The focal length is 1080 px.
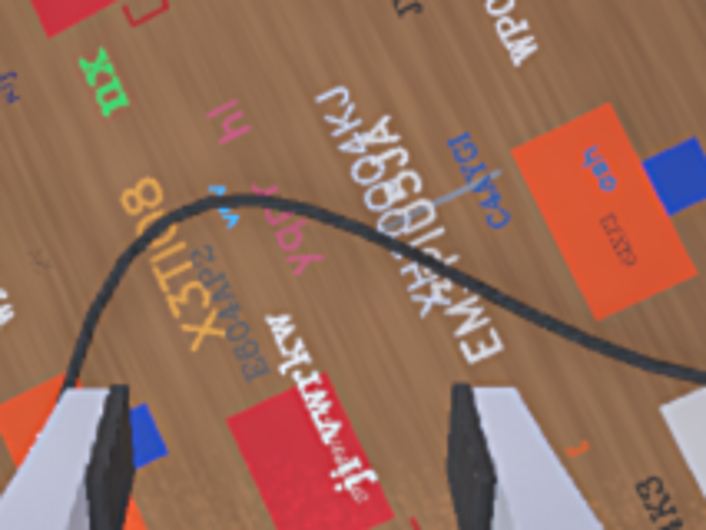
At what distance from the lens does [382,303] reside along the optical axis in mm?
405

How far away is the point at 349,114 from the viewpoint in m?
0.409

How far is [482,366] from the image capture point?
0.400m

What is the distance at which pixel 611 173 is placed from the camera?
397 mm
